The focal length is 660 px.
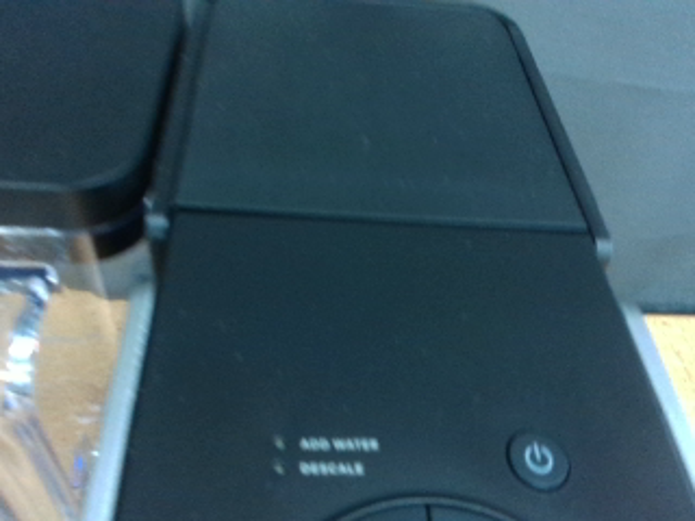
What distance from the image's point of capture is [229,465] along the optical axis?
0.402ft

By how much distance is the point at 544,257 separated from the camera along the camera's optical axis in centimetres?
16.9

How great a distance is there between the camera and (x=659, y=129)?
1.588 ft

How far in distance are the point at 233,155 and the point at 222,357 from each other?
0.214 ft

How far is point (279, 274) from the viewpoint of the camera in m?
0.154

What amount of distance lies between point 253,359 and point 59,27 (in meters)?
0.139

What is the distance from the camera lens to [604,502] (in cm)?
12.7

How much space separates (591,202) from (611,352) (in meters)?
0.051

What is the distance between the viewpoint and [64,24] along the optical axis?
0.212 metres

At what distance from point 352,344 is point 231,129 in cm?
7.9

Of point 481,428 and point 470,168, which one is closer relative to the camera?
point 481,428

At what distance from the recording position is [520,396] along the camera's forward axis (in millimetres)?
140

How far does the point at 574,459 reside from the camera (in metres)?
0.132

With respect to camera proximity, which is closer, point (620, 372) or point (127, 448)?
point (127, 448)

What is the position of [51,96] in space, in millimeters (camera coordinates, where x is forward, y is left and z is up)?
(188, 86, 46)

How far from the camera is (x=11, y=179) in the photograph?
16.5 centimetres

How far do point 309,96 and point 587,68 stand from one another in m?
0.308

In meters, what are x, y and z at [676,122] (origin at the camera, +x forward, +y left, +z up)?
(0.482, -0.229, 0.099)

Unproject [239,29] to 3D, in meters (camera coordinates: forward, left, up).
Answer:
(0.224, 0.040, 0.077)

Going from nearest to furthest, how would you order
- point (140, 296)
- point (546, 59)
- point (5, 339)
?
point (140, 296) < point (5, 339) < point (546, 59)

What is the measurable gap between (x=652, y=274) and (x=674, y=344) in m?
0.061

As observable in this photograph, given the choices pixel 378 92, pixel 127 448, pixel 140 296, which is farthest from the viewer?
pixel 378 92

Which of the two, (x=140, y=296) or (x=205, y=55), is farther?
(x=205, y=55)
